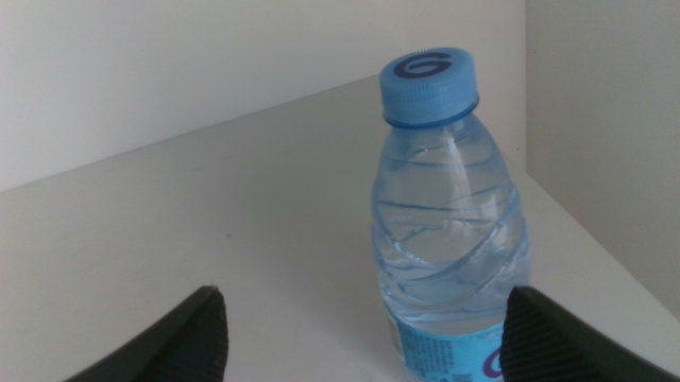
Question: which is nearer, pixel <73, 62> or pixel <649, 77>
Answer: Pixel <649, 77>

Question: Work out which of pixel <395, 109> and pixel <94, 336> is closer to the camera.
Answer: Pixel <395, 109>

Question: Between pixel <428, 76> and pixel <649, 77>, how far is it?
Answer: 37.9 centimeters

Question: the depth at pixel <67, 63>?
Answer: 49.6 centimeters

Question: Distance of pixel <605, 155> from the lens?
Answer: 53.1 centimeters

Question: What is the depth value of pixel <428, 76>?
Answer: 15.2 centimeters

Question: What's the spatial distance between pixel <67, 63> and pixel <605, 155>?
Answer: 58.0 centimeters

